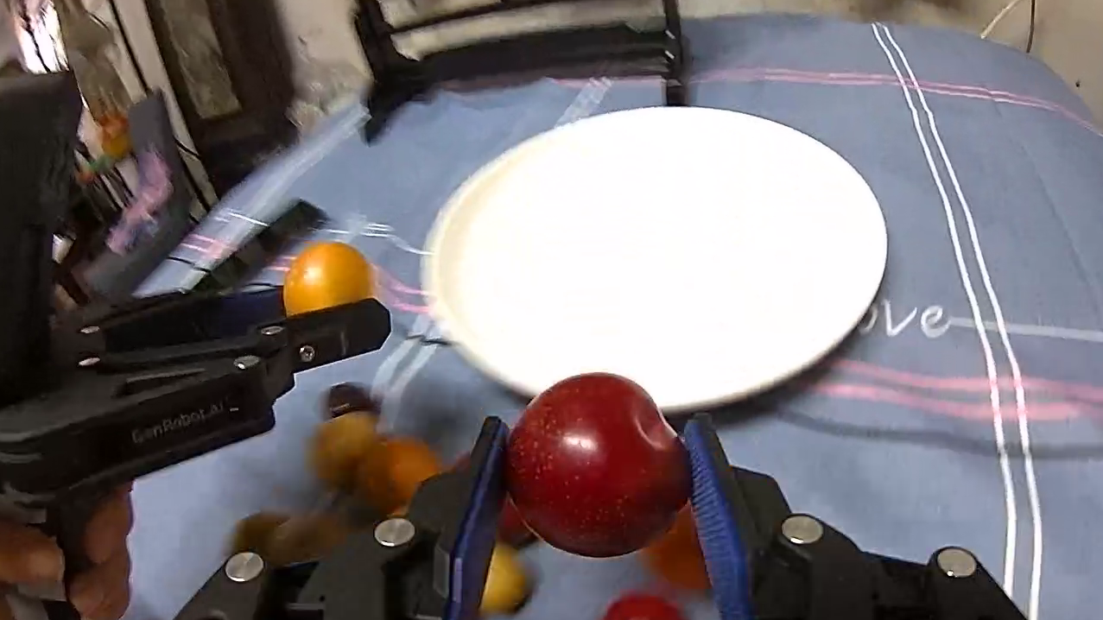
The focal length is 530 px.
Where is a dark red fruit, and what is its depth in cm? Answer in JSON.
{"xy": [596, 463], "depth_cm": 9.9}
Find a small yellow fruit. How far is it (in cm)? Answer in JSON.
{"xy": [504, 587], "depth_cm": 17.3}
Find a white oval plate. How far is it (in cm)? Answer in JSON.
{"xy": [692, 252], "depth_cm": 30.5}
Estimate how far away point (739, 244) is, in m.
0.302
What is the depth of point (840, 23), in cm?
52.4
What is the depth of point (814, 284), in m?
0.262
